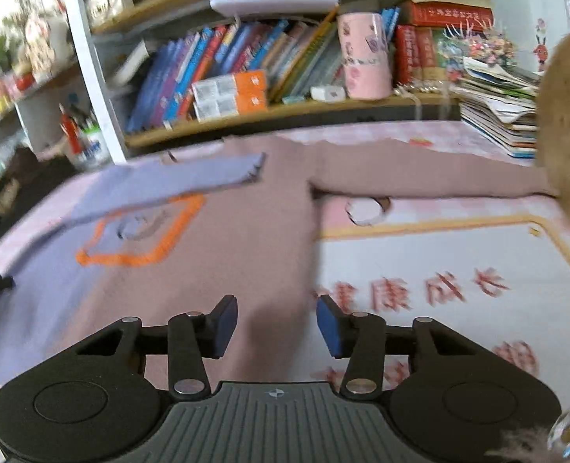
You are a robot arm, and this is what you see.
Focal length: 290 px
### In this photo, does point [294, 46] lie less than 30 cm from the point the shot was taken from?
no

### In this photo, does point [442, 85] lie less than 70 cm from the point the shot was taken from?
yes

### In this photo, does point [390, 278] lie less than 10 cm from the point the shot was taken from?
no

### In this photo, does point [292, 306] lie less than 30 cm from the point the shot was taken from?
yes

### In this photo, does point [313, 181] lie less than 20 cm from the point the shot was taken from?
no

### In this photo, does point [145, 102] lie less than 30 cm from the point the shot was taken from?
no

